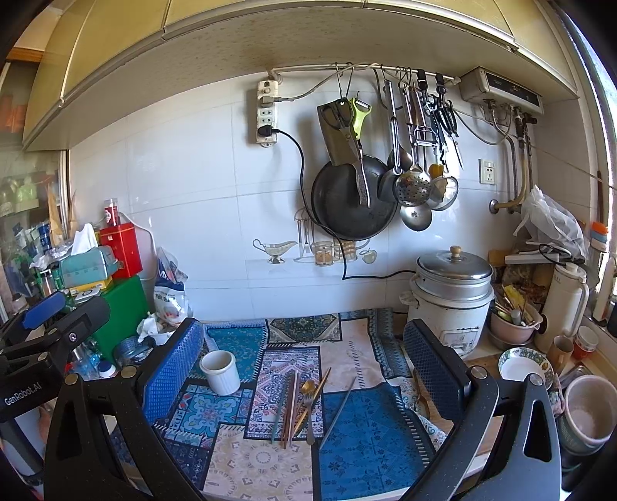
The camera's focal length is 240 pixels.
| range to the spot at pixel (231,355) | 54.5 cm |
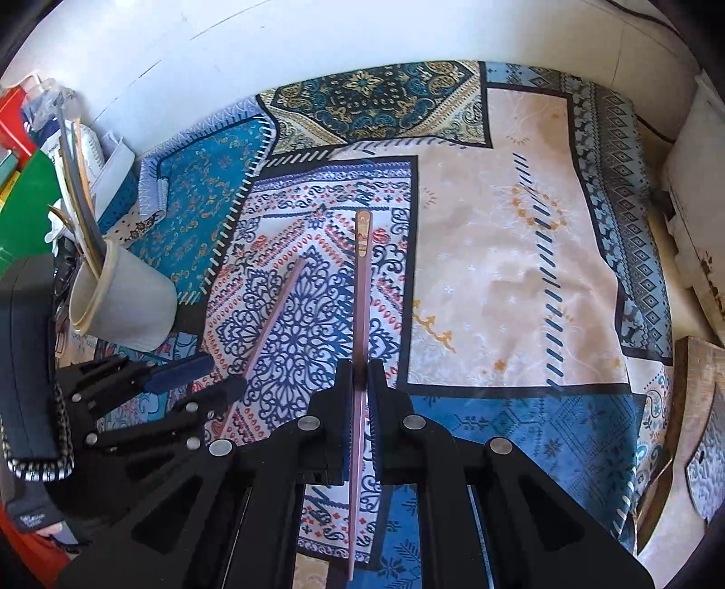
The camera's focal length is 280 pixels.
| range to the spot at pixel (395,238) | 20.3 cm |
